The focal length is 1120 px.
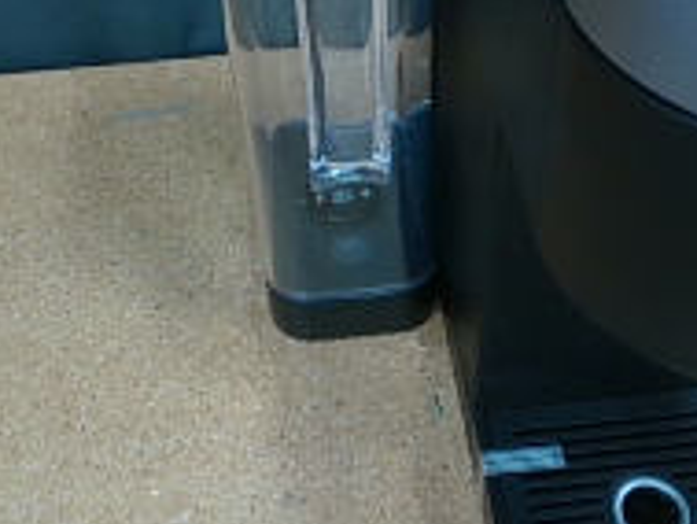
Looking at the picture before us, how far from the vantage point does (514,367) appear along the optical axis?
0.435 meters

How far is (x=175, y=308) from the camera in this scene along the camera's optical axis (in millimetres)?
535

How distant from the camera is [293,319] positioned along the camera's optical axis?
1.674 feet

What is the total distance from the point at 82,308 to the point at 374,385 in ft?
0.470

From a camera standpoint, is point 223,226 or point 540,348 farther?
point 223,226

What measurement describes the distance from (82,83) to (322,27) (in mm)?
342

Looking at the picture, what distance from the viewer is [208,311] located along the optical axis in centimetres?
53.4

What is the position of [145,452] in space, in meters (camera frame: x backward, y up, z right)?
(-0.487, -0.079, -0.085)

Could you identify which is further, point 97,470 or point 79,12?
point 79,12

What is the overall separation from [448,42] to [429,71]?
0.025 m

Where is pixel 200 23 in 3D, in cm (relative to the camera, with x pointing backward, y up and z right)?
(-65.0, 13.7, -8.5)

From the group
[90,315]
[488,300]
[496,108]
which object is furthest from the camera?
[90,315]

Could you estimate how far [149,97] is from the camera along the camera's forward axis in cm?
63.2

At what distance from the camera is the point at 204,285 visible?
21.42 inches

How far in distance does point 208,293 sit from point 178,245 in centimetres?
3.5

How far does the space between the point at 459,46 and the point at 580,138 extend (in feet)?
0.442

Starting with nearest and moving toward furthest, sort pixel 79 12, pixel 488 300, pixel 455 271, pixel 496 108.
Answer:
pixel 496 108 < pixel 488 300 < pixel 455 271 < pixel 79 12

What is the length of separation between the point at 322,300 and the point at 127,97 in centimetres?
20.4

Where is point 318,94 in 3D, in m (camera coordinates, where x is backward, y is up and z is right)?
(-0.353, 0.053, -0.009)

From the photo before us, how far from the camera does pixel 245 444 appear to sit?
0.487 m

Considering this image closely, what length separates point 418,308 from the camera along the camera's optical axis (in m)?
0.514

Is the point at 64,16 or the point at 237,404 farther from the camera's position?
the point at 64,16

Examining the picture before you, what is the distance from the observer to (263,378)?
0.509 metres
